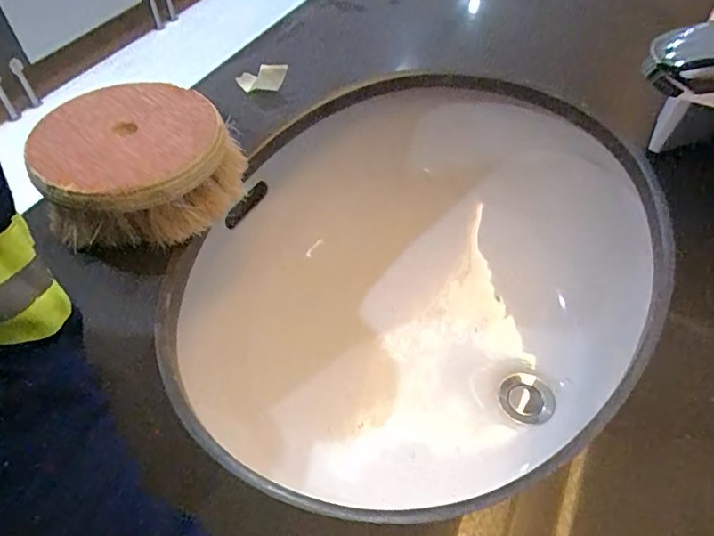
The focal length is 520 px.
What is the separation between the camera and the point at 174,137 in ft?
1.206

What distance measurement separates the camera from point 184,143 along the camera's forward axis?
36.2 cm

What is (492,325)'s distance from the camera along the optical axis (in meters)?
0.559

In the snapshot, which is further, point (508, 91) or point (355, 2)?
point (355, 2)

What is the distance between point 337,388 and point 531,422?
18.6 centimetres

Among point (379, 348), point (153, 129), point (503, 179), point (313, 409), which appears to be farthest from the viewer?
point (503, 179)

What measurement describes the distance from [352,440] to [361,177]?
26.8 cm

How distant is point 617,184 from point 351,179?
268mm

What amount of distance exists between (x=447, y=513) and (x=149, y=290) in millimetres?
233

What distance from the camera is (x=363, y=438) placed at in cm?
46.3

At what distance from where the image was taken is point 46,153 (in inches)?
13.64

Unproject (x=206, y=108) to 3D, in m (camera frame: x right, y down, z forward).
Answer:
(-0.113, -0.119, 0.387)

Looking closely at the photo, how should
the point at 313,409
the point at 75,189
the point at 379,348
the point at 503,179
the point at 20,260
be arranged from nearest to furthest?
the point at 20,260, the point at 75,189, the point at 313,409, the point at 379,348, the point at 503,179

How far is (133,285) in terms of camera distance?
13.77 inches

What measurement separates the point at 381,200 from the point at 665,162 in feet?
0.882

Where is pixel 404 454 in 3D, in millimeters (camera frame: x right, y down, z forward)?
(42, 164, 457)

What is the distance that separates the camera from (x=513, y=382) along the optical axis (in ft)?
1.706

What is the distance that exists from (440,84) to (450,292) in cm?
22.4

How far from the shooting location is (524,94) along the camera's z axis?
1.737 feet

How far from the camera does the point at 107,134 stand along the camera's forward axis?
36.9 cm

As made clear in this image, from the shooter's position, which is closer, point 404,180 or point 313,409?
point 313,409

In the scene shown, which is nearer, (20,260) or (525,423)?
(20,260)

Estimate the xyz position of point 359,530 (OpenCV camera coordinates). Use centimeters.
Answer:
(0.1, 12.8, 25.3)
